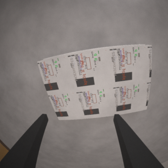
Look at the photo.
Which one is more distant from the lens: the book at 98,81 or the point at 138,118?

The point at 138,118

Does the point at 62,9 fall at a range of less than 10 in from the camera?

Yes

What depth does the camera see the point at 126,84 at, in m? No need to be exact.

0.14 m

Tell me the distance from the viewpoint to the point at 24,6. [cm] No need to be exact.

12 cm

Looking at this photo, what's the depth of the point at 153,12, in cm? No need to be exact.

10 cm

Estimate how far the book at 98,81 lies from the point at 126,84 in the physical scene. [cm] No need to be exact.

4 cm

